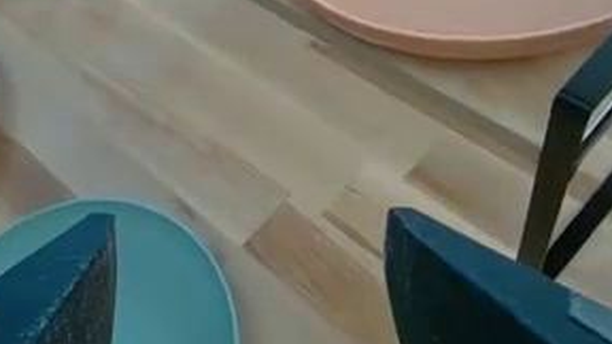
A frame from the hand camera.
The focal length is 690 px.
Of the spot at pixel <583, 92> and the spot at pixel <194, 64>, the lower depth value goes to the spot at pixel <583, 92>.
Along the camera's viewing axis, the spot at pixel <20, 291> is 2.9 in out.
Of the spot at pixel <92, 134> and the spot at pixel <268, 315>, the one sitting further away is the spot at pixel <92, 134>.
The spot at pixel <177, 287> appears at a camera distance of 15.4 in.
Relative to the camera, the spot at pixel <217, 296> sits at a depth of 14.8 in.
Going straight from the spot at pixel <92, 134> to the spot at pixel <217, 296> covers 6.3 in.
